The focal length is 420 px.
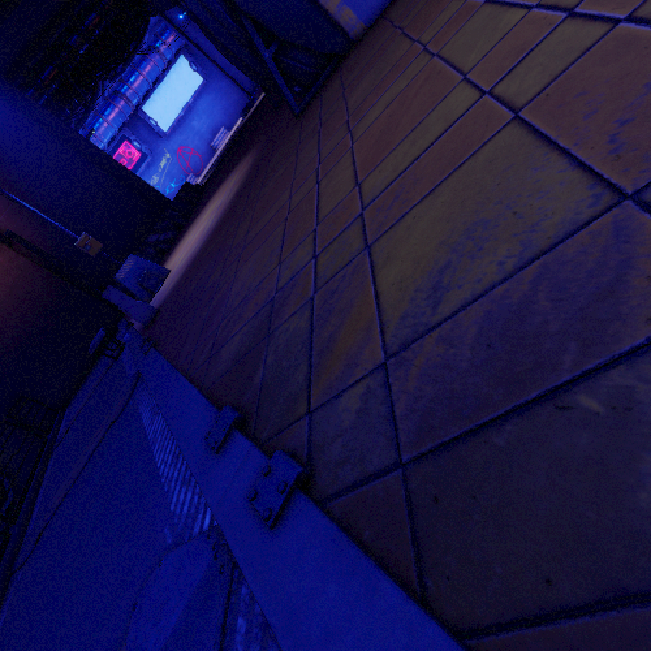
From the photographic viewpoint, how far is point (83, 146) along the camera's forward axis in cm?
1701

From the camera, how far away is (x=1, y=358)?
13317mm

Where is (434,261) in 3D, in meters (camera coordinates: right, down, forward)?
(0.44, -0.27, 1.75)

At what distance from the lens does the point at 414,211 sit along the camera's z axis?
2.11 meters

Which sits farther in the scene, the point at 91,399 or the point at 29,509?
the point at 91,399

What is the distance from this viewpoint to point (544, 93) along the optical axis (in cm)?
181

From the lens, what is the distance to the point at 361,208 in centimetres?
268

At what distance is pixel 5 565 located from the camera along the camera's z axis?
5696mm

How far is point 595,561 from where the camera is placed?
819 mm

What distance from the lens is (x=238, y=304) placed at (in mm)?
3687

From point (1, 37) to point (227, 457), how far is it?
2187 cm

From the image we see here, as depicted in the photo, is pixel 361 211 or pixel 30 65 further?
pixel 30 65

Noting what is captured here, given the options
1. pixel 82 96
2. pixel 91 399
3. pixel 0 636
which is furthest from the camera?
pixel 82 96

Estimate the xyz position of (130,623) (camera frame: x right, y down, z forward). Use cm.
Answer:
(-105, 160, 218)

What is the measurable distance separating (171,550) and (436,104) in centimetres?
313

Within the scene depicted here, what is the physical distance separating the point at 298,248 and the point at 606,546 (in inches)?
107

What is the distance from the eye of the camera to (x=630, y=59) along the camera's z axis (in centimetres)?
152

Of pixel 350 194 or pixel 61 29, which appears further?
pixel 61 29

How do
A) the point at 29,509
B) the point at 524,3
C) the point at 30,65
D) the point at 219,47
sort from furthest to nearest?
the point at 30,65, the point at 219,47, the point at 29,509, the point at 524,3

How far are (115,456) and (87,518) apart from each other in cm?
72

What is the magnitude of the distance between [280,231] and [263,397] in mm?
2134

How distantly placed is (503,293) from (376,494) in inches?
29.2

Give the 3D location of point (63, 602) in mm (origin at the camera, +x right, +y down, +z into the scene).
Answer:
(-2162, 2274, 3286)
